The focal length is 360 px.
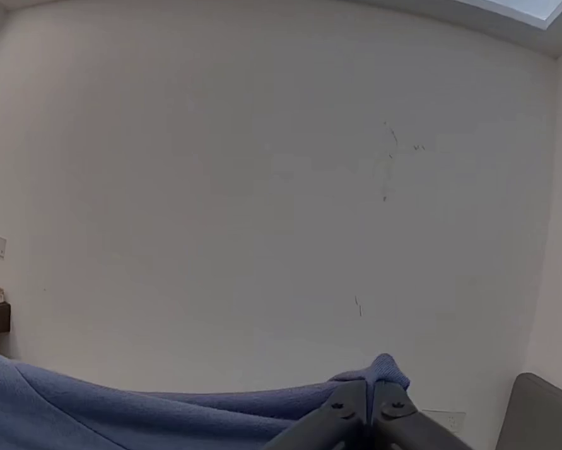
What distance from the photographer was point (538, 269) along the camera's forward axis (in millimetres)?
1087

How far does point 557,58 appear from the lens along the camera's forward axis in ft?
3.719

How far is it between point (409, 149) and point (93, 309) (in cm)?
141.6

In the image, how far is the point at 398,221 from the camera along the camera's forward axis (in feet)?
3.947

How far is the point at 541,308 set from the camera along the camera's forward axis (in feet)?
3.393

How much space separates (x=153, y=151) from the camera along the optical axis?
1391 mm

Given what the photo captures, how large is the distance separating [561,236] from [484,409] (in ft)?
2.372

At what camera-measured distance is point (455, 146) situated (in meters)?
1.192

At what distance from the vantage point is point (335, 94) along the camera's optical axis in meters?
1.288

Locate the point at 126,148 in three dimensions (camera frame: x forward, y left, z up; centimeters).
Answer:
(141.7, 65.6, 31.1)

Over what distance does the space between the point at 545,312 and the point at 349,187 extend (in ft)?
2.820

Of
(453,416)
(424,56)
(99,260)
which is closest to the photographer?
(453,416)

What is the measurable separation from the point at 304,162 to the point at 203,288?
0.587 meters

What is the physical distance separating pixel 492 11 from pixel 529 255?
3.249ft

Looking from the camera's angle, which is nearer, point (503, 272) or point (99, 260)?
point (503, 272)

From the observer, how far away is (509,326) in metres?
1.088

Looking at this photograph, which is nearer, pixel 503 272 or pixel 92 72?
pixel 503 272

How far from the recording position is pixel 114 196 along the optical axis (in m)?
1.404

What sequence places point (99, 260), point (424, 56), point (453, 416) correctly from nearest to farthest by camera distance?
point (453, 416) → point (424, 56) → point (99, 260)

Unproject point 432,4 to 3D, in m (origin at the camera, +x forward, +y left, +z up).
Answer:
(1.175, -0.553, 0.903)

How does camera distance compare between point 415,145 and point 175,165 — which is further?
point 175,165

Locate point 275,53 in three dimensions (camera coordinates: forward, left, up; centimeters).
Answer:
(134.7, 5.1, 68.0)

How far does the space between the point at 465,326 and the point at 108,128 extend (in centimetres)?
165.0
